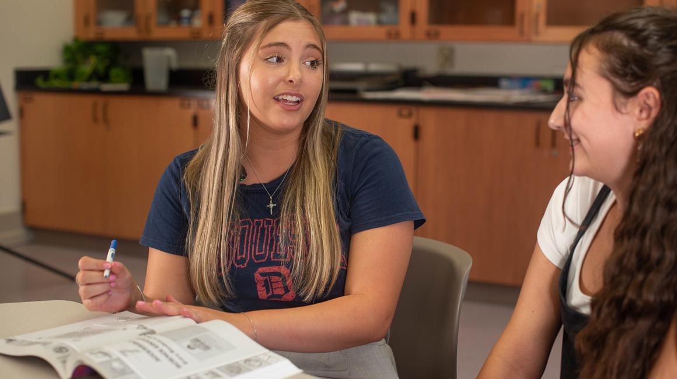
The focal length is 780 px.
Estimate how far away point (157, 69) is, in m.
4.297
